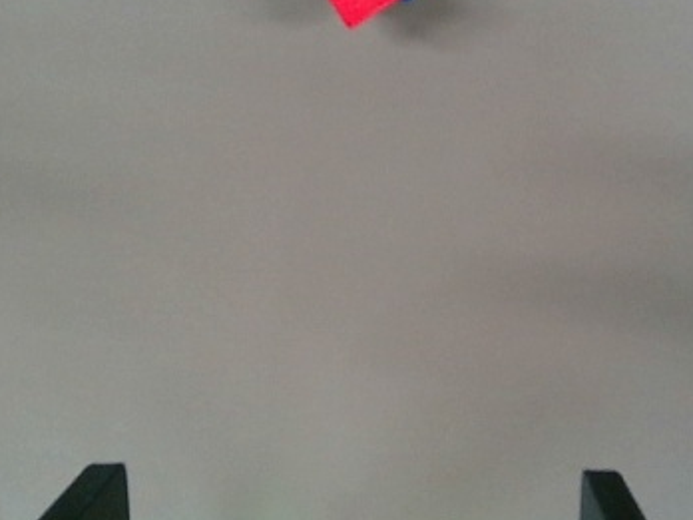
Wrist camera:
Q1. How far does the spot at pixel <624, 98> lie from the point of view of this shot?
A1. 531 millimetres

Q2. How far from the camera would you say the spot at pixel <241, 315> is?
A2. 631 millimetres

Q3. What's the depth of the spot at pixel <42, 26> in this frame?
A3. 554 millimetres

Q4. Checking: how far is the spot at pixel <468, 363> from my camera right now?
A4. 628 millimetres

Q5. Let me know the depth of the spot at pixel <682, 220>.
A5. 562 millimetres

